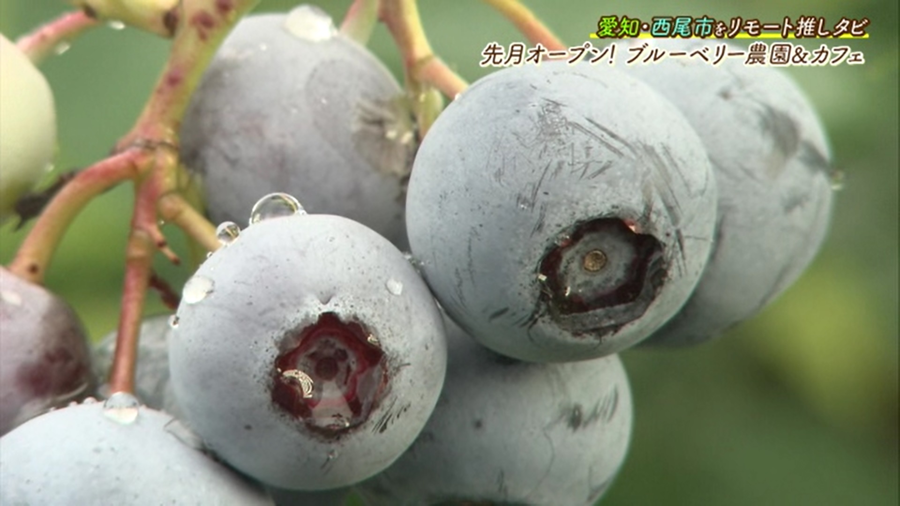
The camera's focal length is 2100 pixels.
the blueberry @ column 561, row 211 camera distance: 0.102 meters
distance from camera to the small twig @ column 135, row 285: 0.115 meters
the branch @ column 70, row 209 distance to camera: 0.118 meters
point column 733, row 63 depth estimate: 0.121 meters
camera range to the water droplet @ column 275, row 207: 0.112 meters
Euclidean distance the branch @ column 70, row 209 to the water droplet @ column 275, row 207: 0.014 meters
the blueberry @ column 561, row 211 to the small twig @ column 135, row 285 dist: 0.027 meters
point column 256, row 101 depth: 0.122 meters
